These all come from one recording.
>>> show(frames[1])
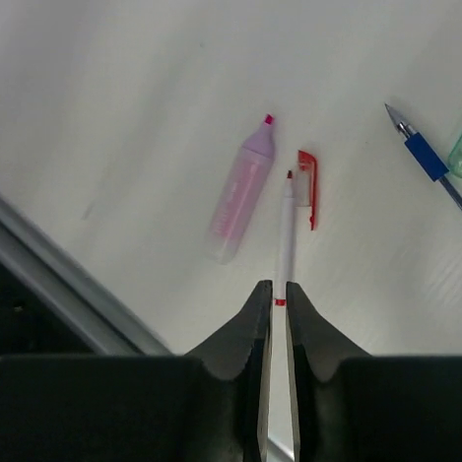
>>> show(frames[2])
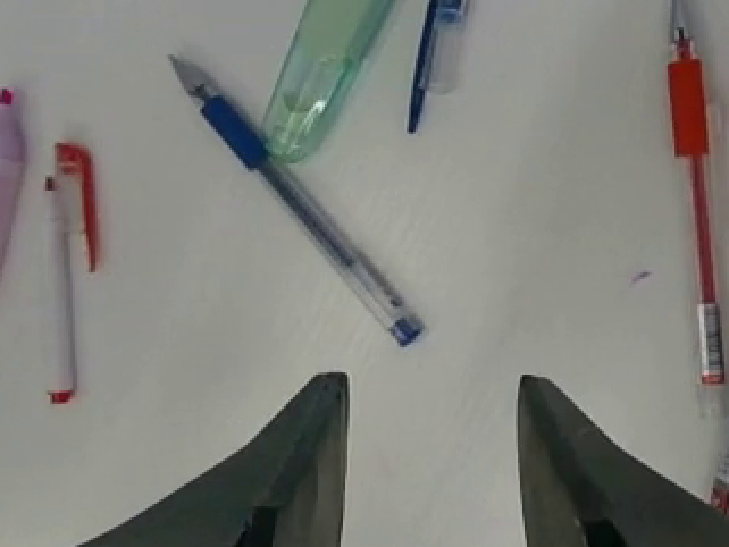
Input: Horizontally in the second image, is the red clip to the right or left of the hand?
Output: Left
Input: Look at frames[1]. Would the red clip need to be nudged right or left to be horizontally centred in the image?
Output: Left
